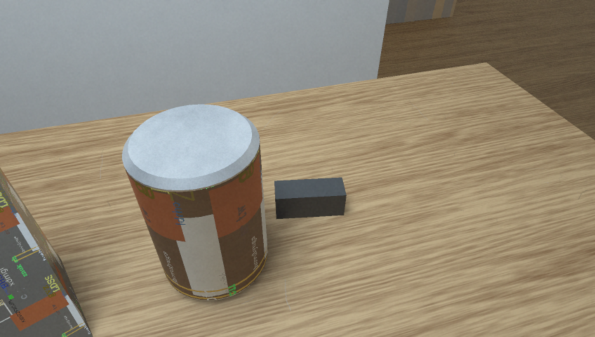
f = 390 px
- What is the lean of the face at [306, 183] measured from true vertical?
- Approximately 90 degrees
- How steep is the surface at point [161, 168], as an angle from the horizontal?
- Approximately 0 degrees
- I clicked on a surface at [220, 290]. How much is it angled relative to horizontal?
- Approximately 90 degrees
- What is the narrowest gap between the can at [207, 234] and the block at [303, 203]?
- Approximately 1.8 cm
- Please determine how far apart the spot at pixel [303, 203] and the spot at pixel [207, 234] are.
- Approximately 10.7 cm
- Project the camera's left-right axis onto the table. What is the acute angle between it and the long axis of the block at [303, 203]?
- Approximately 5 degrees
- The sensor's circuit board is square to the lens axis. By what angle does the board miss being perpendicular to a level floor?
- Approximately 42 degrees
